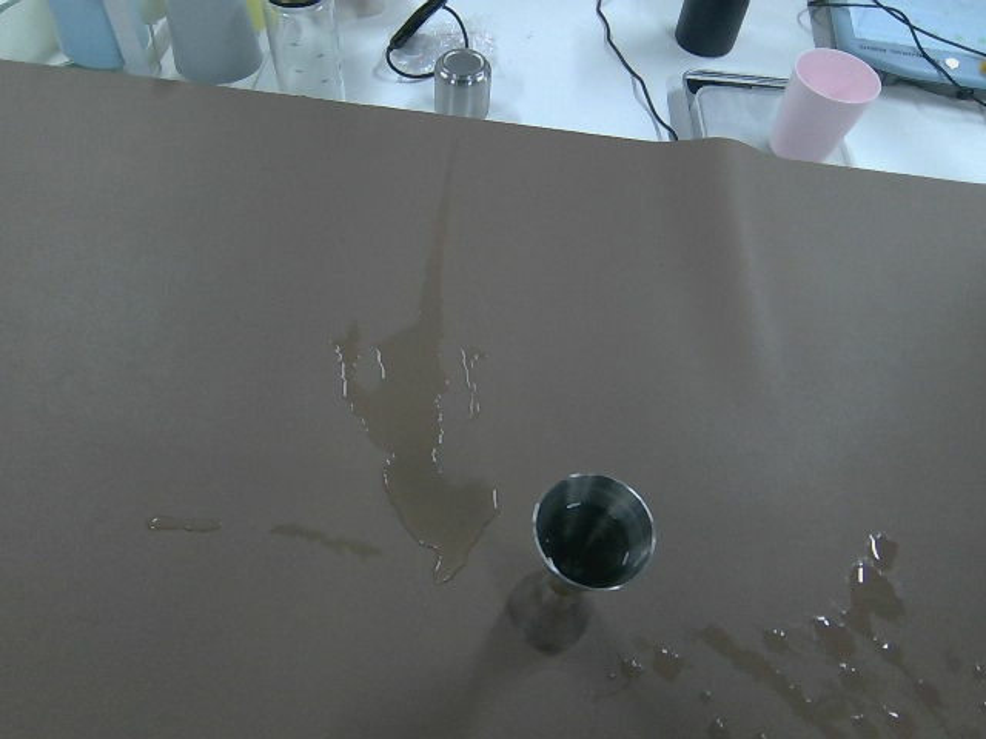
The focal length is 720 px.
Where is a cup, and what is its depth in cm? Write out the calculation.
Pixel: (834, 85)
Opposite edges: (785, 93), (855, 121)
Size in the image = sqrt((855 - 785)^2 + (121 - 93)^2) = 75 px
Real size ≈ 6.4 cm
Depth = focal length * real size / size in the image = 720 * 6.4 / 75 = 61.4 cm
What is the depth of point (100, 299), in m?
0.461
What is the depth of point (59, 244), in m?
0.483
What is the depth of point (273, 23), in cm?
59.2
